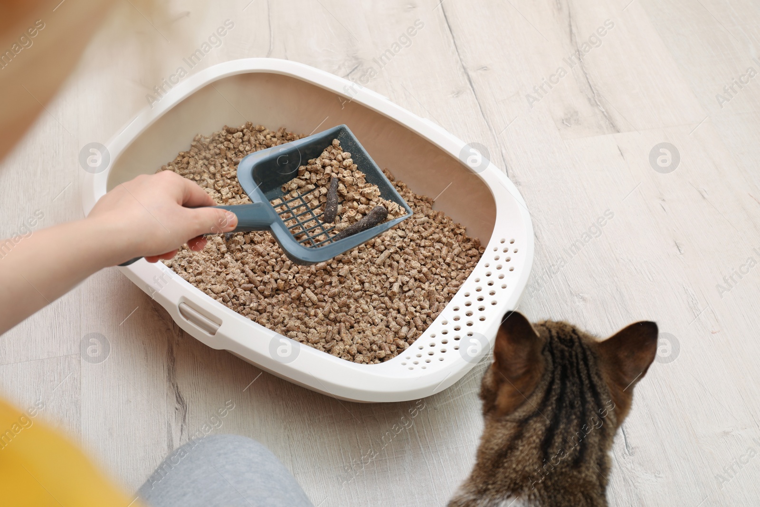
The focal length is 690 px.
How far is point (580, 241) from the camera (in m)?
0.726
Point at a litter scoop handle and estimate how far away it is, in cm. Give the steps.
Location: (245, 220)
Endpoints: (118, 264), (273, 210)
Span in pixels = √((273 − 118)² + (264 − 210)²) = 164 px
True span ≈ 14.2 cm
Distance = focal length × true span ÷ span in pixels = 690 × 14.2 ÷ 164 = 59.7 cm
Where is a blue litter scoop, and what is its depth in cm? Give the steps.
Location: (297, 209)
Endpoints: (121, 263), (395, 191)
Span in pixels = √((395 − 121)² + (263 − 191)²) = 283 px
True span ≈ 27.7 cm
Distance = focal length × true span ÷ span in pixels = 690 × 27.7 ÷ 283 = 67.5 cm
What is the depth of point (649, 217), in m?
0.741
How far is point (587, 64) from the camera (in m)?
0.856
